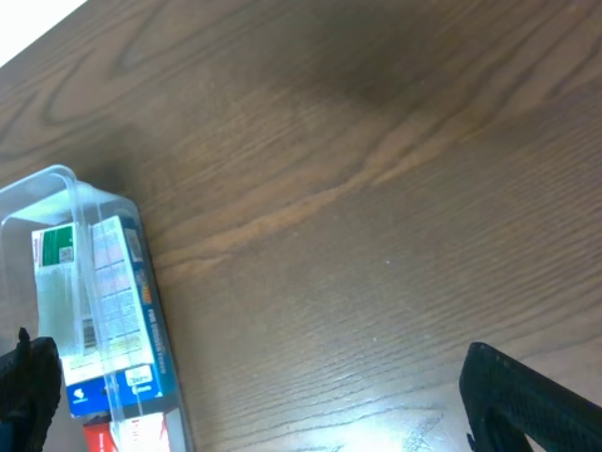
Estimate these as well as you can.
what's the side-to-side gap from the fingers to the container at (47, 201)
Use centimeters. 20.1 centimeters to the left
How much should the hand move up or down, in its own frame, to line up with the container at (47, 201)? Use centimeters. 6.6 centimeters down
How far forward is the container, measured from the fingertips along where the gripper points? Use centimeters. Approx. 28.0 centimeters
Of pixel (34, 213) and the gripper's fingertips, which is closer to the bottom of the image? The gripper's fingertips
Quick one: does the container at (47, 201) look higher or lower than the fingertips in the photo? Higher
